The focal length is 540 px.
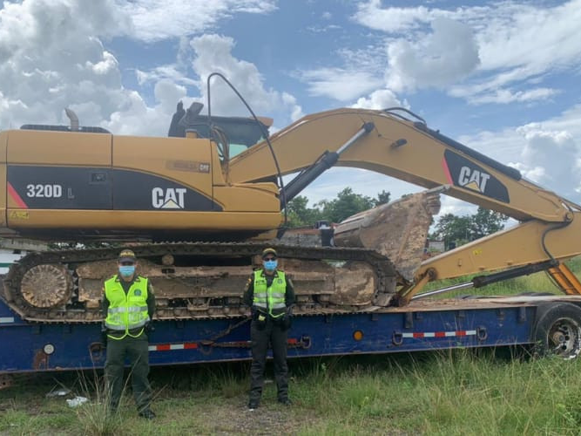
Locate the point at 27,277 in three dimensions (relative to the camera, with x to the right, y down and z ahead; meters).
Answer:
(-2.72, 0.62, 5.46)

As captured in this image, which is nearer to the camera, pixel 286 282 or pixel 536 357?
pixel 286 282

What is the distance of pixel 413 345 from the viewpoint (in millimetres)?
6759

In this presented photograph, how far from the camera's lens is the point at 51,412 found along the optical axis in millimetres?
5428

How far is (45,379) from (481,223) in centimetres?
3147

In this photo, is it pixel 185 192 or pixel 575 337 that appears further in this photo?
pixel 575 337

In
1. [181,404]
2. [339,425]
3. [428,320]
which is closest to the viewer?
[339,425]

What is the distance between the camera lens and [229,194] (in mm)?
6036

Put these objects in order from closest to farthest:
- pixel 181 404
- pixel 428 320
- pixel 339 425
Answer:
pixel 339 425 < pixel 181 404 < pixel 428 320

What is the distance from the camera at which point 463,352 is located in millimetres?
6791

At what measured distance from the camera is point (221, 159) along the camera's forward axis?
6442mm

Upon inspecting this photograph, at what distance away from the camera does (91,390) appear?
6.27 meters

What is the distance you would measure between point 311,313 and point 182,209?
6.24 ft

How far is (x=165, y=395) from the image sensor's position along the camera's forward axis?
613 centimetres

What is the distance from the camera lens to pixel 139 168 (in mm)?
5767

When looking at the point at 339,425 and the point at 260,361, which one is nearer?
the point at 339,425

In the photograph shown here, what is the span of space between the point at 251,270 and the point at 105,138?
7.18 feet

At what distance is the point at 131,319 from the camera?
5222 millimetres

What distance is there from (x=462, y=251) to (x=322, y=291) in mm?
2372

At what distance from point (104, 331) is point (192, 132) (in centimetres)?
251

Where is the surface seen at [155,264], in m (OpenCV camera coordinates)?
(-1.50, 0.52, 5.92)

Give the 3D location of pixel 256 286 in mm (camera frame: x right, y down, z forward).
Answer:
(-364, 730, 5714)

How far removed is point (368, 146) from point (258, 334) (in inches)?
118
